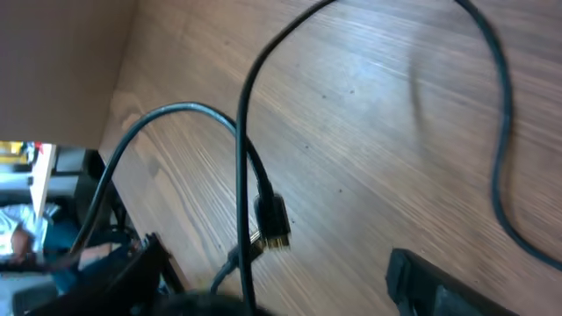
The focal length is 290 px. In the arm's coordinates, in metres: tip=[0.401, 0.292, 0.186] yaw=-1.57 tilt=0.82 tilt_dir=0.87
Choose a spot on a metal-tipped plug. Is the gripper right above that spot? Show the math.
Metal-tipped plug: pixel (273, 224)
Going straight down, the gripper lands at: (422, 209)
Gap right in the image ≈ -0.034 m
Gap up in the image ≈ 0.004 m
Image right, in the arm's axes = (cos(yaw), sin(yaw)) = (cos(-1.57), sin(-1.57)) = (0.001, -1.000)
Image up, in the arm's axes = (-sin(yaw), cos(yaw)) = (1.000, 0.001)
Move = gap right · image right + gap up · image up = -0.034 · (0.001, -1.000) + 0.004 · (1.000, 0.001) = (0.004, 0.034) m
Target = tip + move = (0.401, 0.292) + (0.004, 0.034) = (0.405, 0.326) m
Distance to move = √(0.004² + 0.034²) = 0.034 m
Lined up (within 0.02 m)? 0.034 ≥ 0.02, so no
